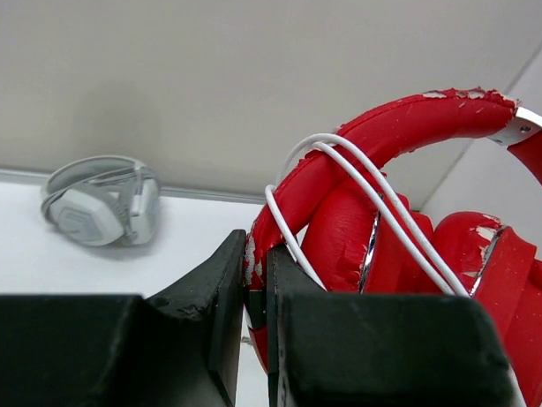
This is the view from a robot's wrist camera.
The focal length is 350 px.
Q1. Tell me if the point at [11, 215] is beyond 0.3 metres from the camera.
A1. Yes.

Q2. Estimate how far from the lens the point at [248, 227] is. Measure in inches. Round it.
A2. Approximately 27 inches.

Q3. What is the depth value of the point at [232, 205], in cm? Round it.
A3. Roughly 73 centimetres.

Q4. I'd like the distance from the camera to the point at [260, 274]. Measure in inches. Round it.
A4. It's about 5 inches away.

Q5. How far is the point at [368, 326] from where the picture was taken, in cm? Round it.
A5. 4 centimetres.

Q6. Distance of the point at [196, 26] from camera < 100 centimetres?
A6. Yes.

